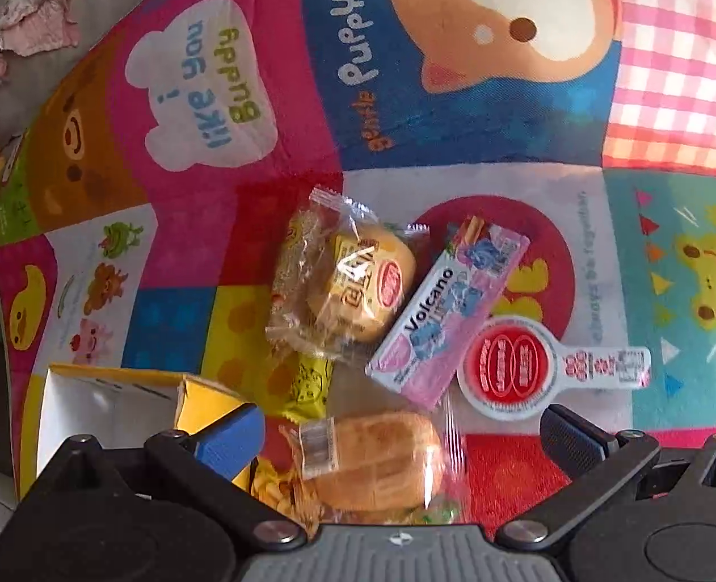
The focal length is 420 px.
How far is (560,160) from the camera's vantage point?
26.7 centimetres

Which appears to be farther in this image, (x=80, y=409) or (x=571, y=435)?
(x=80, y=409)

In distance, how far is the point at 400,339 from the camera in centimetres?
24.8

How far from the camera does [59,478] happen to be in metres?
0.066

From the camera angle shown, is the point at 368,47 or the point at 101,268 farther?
the point at 101,268

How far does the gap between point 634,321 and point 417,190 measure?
0.578 feet

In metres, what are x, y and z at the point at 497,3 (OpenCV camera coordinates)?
(0.081, -0.180, 0.209)

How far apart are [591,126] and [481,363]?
178mm

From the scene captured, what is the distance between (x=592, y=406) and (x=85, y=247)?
513mm

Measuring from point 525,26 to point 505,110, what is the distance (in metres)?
0.061

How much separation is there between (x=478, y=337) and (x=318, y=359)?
0.100 meters

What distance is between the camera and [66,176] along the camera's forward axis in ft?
1.219

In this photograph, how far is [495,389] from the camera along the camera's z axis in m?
0.233

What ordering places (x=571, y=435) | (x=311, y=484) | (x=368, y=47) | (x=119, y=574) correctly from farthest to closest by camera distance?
(x=368, y=47) > (x=311, y=484) > (x=571, y=435) > (x=119, y=574)

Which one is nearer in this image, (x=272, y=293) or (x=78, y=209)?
(x=272, y=293)

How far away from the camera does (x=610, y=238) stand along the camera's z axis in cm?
24.6

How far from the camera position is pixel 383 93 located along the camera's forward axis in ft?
0.877

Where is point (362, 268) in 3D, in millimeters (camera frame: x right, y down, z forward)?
(3, -13, 250)

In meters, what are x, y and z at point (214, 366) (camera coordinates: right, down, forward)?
(-0.108, 0.055, 0.303)

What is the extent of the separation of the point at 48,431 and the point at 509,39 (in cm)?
41.7

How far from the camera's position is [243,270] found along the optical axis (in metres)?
0.329

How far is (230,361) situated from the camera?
0.300 meters

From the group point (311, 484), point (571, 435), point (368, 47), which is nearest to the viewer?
point (571, 435)
